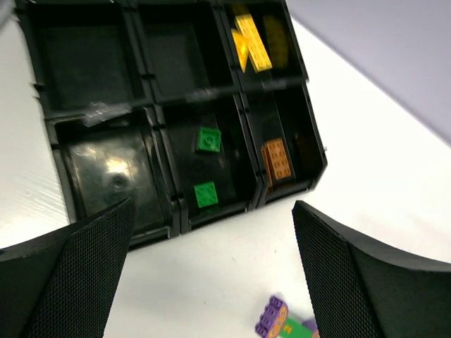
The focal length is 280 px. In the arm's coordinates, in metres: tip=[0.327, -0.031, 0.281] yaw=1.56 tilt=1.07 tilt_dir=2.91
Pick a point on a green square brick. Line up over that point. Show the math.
Green square brick: pixel (206, 191)
Spot straight below the gripper: (152, 207)
Error right in the picture ≈ 0.075 m
Error up in the picture ≈ 0.024 m
Picture right, in the arm's axes = (cos(yaw), sin(yaw)) = (cos(1.56), sin(1.56)) = (0.011, 1.000)
Picture up, in the arm's axes = (-sin(yaw), cos(yaw)) = (-1.000, 0.011)
Move = error right × picture right + error up × picture up = 0.075 × (0.011, 1.000) + 0.024 × (-1.000, 0.011) = (-0.023, 0.075) m
Target = tip + move = (0.327, -0.031) + (-0.023, 0.075) = (0.304, 0.044) m
Distance to move = √((-0.023)² + 0.075²) = 0.078 m
Lined up to begin with (within 0.02 m)? 0.078 ≥ 0.02, so no
